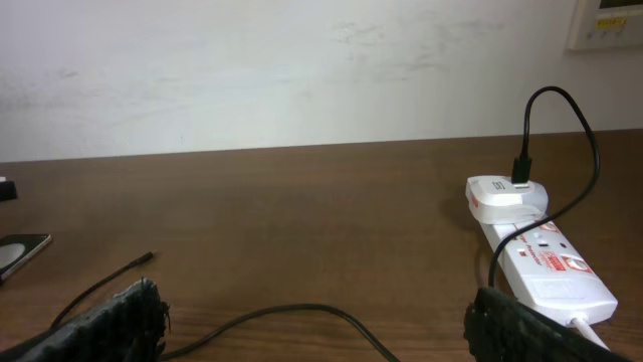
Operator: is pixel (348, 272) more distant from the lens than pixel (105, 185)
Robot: Nope
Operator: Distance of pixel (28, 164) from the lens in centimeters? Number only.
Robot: 70.2
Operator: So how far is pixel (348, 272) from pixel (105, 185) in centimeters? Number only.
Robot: 47.9
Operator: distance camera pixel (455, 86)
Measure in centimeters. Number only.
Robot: 56.4
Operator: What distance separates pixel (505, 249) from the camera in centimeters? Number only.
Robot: 30.9
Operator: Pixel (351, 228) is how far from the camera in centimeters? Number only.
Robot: 39.9
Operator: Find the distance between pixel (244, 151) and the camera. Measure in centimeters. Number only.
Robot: 64.5
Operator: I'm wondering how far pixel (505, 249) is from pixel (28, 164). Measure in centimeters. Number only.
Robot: 90.5
